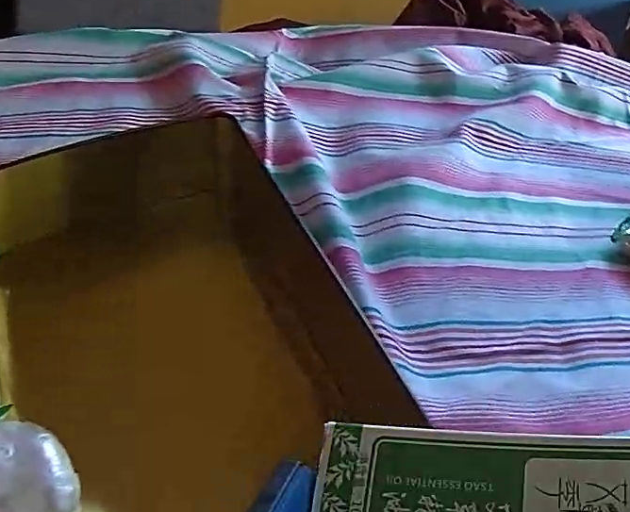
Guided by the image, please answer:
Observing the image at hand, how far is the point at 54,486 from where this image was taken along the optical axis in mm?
175

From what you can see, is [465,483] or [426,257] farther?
[426,257]

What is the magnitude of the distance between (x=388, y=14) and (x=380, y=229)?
729 millimetres

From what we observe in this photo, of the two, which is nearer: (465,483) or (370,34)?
(465,483)

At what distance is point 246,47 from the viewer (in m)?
0.52

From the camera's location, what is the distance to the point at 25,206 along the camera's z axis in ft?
0.95

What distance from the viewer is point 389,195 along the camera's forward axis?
1.139ft

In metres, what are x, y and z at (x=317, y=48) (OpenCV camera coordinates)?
(-0.006, -0.201, 0.543)

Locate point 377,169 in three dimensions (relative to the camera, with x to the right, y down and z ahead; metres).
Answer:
(0.039, -0.055, 0.368)

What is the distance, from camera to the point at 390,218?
33.5 centimetres

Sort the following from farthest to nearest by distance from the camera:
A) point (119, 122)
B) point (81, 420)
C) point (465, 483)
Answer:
1. point (119, 122)
2. point (81, 420)
3. point (465, 483)

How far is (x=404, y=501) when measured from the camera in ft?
0.35

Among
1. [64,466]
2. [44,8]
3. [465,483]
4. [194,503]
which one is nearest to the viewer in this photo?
[465,483]

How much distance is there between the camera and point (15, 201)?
0.928 feet

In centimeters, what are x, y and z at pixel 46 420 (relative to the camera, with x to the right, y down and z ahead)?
(-12.4, 6.7, 23.4)

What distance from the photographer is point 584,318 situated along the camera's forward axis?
11.71 inches

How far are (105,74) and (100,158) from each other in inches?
7.17

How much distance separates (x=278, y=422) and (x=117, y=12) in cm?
87.9

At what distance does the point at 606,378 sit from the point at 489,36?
1.279 feet

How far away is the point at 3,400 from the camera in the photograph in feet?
0.78

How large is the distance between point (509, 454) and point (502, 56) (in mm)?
495

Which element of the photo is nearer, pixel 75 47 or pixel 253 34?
pixel 75 47

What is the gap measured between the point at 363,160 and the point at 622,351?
7.97 inches
